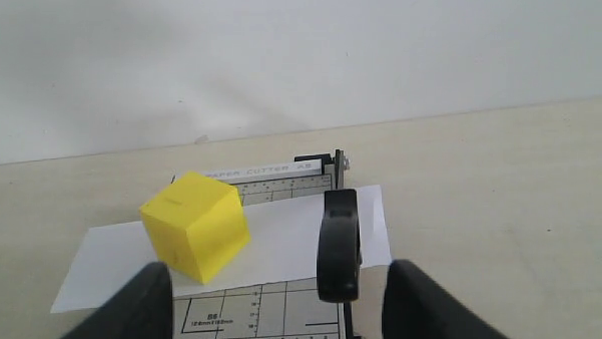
Relative to my fingers, the yellow cube is on my left.
The Euclidean distance from the gripper fingertips to the paper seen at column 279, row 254 is 30.6 cm.
